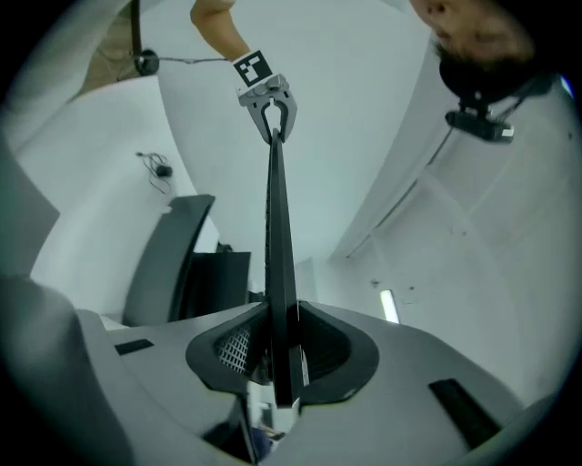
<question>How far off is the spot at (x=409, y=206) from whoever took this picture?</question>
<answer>Roughly 199.6 cm from the viewpoint.</answer>
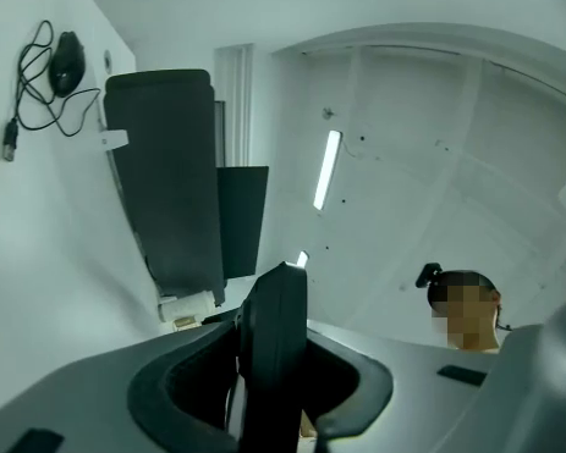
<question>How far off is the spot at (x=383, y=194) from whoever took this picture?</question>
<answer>Roughly 270.4 cm from the viewpoint.</answer>
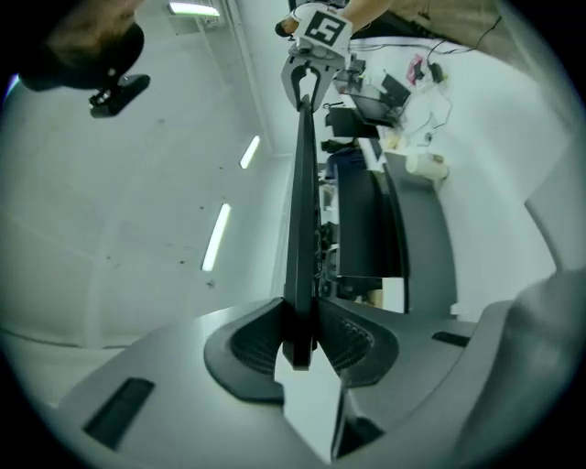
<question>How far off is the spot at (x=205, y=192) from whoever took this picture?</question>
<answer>Roughly 249.5 cm from the viewpoint.</answer>
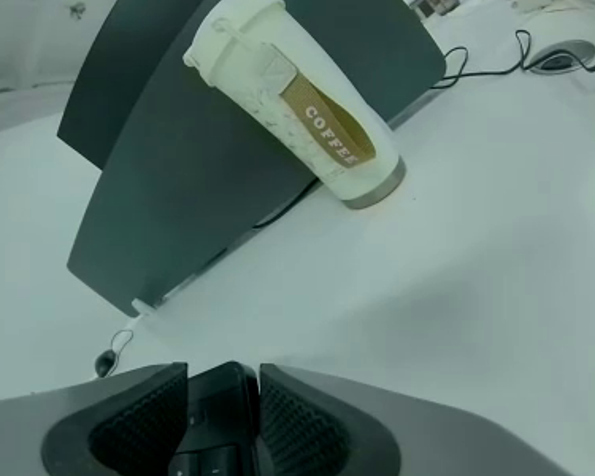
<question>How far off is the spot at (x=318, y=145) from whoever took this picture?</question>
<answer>Roughly 18.0 cm from the viewpoint.</answer>
